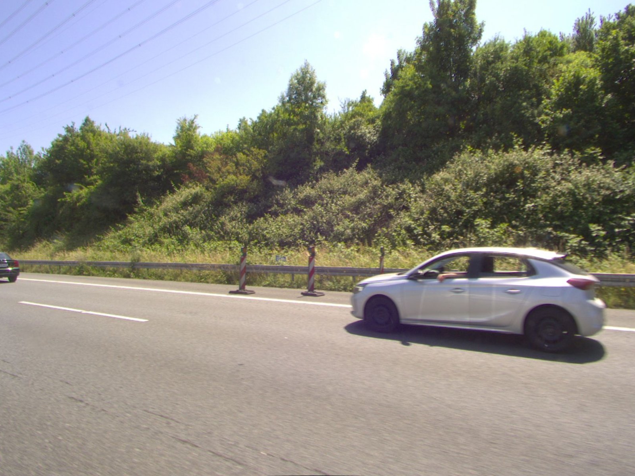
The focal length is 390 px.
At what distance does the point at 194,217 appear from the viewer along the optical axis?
25.2m

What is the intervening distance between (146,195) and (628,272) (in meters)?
33.0

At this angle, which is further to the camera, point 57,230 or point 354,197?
point 57,230

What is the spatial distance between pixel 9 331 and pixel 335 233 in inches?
525

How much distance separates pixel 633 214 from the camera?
1262 centimetres

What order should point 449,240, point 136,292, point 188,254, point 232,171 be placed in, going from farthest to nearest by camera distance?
1. point 232,171
2. point 188,254
3. point 449,240
4. point 136,292

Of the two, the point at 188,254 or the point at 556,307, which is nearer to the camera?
the point at 556,307

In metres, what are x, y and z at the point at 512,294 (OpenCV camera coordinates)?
(2.87, 0.80, 5.74)

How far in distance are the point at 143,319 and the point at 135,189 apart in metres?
27.8

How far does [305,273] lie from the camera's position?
14.8 m

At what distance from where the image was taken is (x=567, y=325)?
5.34 metres

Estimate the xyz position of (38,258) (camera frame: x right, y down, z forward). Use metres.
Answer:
(-19.86, 1.39, 27.60)

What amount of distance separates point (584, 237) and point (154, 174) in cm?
3071

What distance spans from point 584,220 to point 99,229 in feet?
113

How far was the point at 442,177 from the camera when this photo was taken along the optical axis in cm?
1727

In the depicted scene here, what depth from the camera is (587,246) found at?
1252 cm

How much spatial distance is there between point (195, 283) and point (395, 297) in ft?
38.5

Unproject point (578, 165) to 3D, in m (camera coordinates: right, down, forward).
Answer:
(10.30, -2.77, 15.52)

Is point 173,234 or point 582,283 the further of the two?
point 173,234

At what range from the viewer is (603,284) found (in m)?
5.20

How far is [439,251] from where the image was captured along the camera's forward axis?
1494 centimetres

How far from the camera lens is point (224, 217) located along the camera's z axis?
23.3 metres

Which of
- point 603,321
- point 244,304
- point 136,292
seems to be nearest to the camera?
point 603,321
